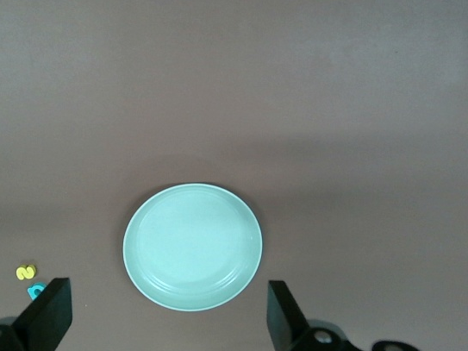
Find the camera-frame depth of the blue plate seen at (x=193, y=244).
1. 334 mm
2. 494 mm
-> 2
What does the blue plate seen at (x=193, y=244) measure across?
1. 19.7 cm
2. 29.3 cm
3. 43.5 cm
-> 1
